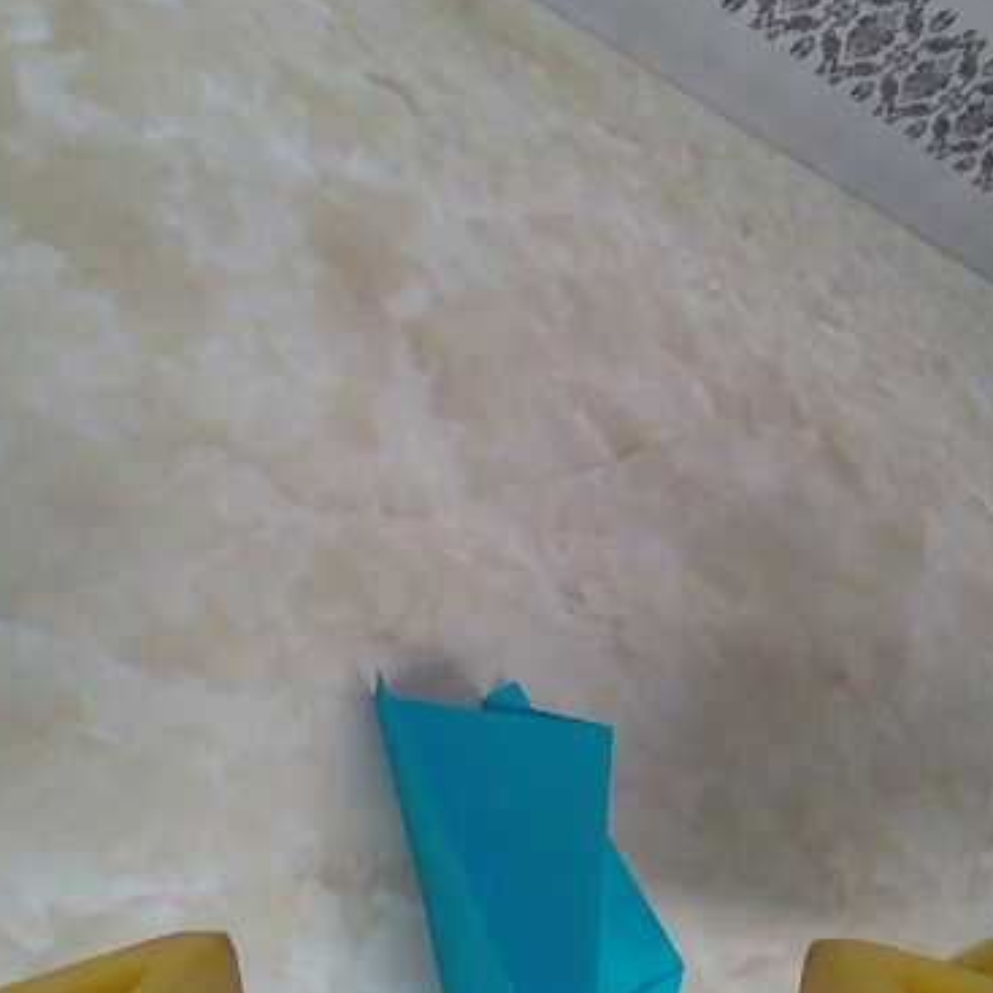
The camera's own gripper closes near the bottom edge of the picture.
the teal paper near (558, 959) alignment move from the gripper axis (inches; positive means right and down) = [0.4, 4.8]
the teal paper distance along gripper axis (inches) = 5.1
